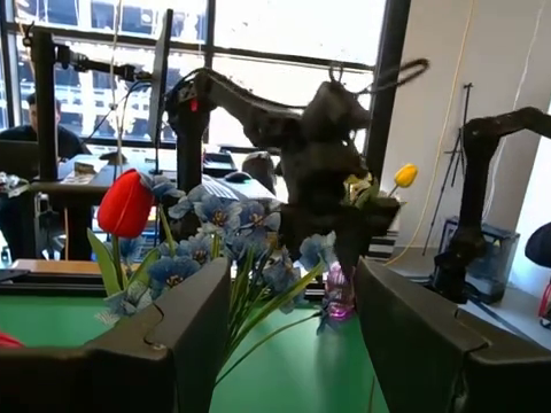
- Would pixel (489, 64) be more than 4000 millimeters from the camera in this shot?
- No
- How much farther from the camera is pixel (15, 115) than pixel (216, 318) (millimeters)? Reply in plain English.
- by 2950 millimeters
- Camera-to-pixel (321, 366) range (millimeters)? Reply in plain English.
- About 612 millimeters.
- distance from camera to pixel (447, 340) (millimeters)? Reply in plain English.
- It's roughly 62 millimeters from the lens.
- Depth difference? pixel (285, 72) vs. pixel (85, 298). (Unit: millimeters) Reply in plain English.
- 2641 millimeters more distance.
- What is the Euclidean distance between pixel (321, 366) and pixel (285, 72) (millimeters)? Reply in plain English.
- ~3112 millimeters
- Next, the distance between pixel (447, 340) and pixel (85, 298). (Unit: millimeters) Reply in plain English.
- Somewhere around 785 millimeters.
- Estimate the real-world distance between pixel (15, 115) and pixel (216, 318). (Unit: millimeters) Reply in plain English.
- About 3755 millimeters.
